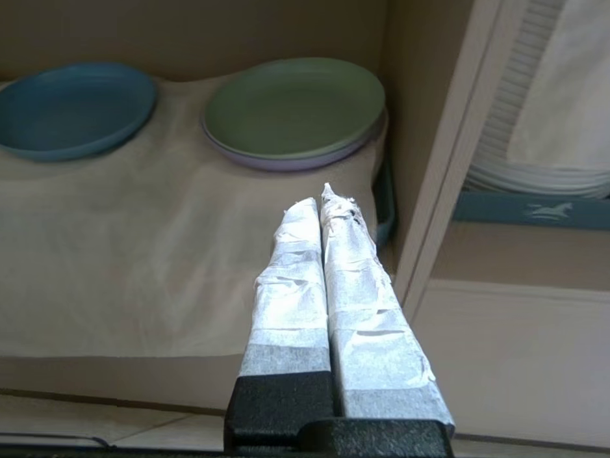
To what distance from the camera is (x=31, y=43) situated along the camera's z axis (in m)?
0.623

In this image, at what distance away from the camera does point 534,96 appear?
394 millimetres

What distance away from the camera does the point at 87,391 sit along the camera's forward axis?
0.684 metres

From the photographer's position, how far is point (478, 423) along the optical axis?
657 mm

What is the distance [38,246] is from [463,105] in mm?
427

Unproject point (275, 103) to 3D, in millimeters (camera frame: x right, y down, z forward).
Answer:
(-35, -150, 500)

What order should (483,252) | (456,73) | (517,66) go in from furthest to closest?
(483,252) → (517,66) → (456,73)

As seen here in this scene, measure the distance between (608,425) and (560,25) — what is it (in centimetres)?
59.5

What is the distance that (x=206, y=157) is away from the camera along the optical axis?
0.427 m

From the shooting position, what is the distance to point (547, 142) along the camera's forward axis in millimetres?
418

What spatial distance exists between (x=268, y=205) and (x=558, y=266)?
31.9 cm

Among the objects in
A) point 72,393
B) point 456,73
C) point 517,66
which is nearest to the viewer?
point 456,73

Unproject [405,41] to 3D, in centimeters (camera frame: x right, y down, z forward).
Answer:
(10.7, -19.9, 44.6)

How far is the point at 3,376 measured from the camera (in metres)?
0.670

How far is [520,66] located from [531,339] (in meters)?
0.308

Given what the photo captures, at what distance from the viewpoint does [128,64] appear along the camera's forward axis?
636 millimetres

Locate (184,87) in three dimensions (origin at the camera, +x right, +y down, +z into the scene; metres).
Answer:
(-0.158, -0.186, 0.541)

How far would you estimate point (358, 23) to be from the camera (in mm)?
589

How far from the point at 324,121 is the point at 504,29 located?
8.81 inches

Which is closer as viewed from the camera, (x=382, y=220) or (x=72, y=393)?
(x=382, y=220)

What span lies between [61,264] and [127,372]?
0.841 ft

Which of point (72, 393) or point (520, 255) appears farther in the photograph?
point (72, 393)

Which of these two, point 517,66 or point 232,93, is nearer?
point 517,66
